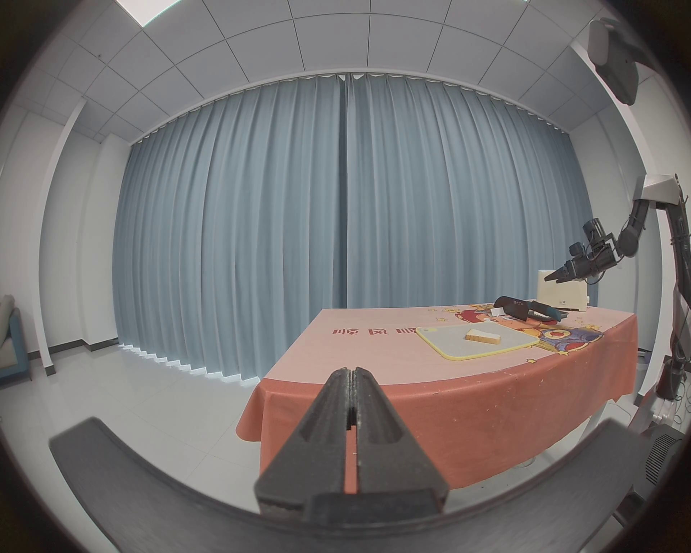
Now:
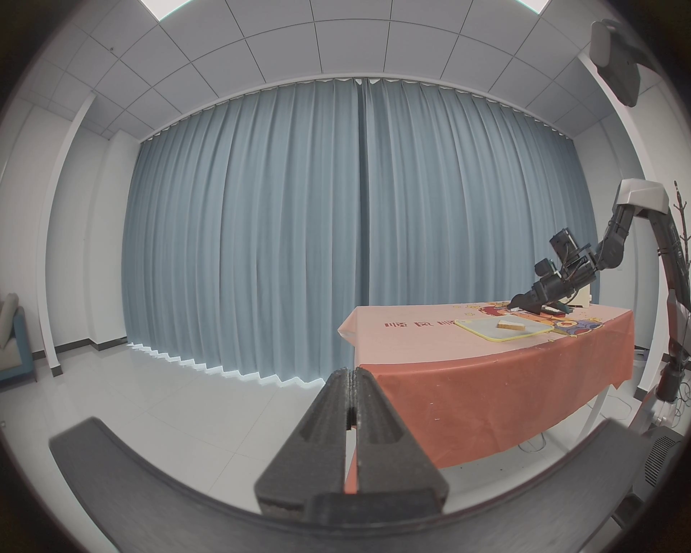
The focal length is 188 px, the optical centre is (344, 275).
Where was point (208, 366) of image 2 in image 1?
[193, 367]
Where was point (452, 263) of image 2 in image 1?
[438, 262]
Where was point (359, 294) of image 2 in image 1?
[338, 295]
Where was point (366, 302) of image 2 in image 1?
[344, 304]
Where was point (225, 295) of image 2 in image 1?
[207, 296]
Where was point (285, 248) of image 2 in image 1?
[263, 248]
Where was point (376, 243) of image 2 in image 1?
[355, 241]
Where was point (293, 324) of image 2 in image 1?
[272, 326]
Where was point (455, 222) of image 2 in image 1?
[441, 219]
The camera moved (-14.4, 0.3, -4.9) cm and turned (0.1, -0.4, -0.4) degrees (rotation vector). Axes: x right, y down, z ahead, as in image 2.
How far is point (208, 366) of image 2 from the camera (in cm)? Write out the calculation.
In image 1: (193, 367)
Lens distortion: too large to triangulate
Estimated depth: about 139.8 cm
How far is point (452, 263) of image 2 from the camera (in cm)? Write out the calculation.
In image 1: (438, 262)
Lens distortion: too large to triangulate
Estimated depth: about 132.1 cm
